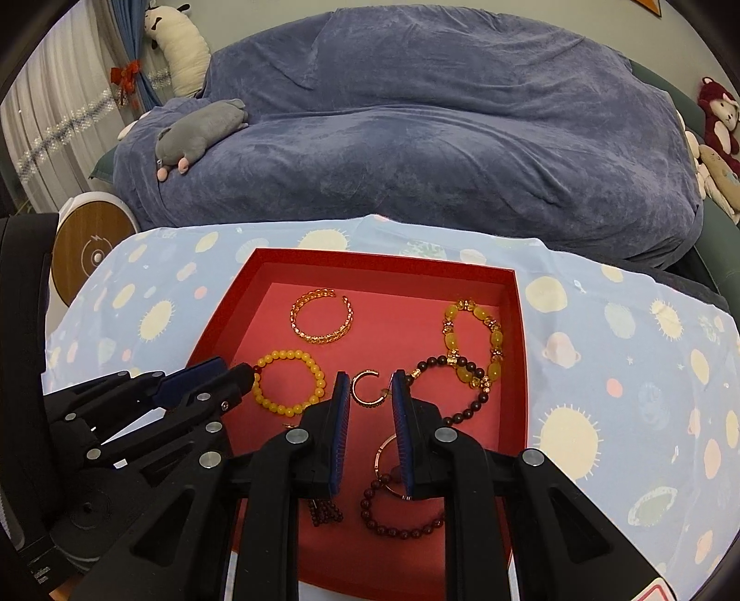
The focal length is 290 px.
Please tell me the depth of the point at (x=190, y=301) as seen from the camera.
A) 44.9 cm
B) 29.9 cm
B
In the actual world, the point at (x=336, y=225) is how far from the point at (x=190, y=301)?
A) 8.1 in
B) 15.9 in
A
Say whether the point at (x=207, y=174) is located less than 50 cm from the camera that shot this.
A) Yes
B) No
B
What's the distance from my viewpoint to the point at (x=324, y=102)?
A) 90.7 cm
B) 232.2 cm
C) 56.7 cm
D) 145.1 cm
A
